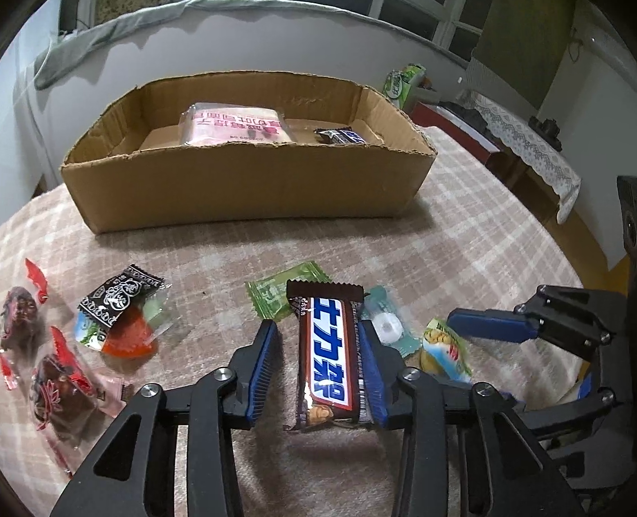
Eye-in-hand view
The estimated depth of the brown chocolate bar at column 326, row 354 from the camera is 10.4 centimetres.
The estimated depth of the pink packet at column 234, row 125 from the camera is 15.7 centimetres.
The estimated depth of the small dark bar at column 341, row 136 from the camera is 20.7 centimetres.
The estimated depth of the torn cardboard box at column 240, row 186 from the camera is 13.5 centimetres.
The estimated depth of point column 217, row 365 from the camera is 10.9 centimetres.
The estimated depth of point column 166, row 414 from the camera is 5.9 centimetres.
